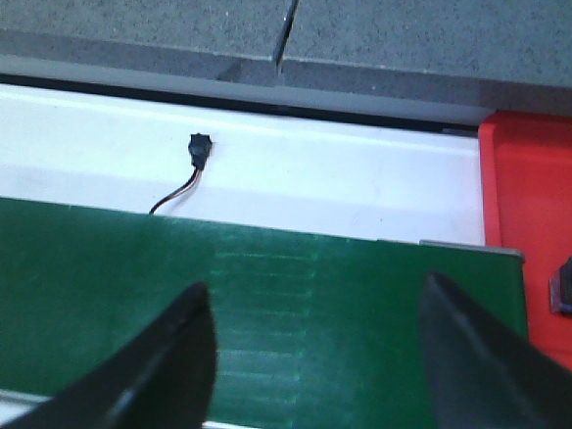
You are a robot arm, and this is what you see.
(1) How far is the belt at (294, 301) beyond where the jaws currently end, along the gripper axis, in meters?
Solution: 0.194 m.
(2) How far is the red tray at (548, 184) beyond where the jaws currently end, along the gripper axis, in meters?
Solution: 0.329 m.
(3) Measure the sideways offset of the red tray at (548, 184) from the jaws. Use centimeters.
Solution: Right 22.6 cm.
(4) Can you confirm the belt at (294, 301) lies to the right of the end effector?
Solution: No.
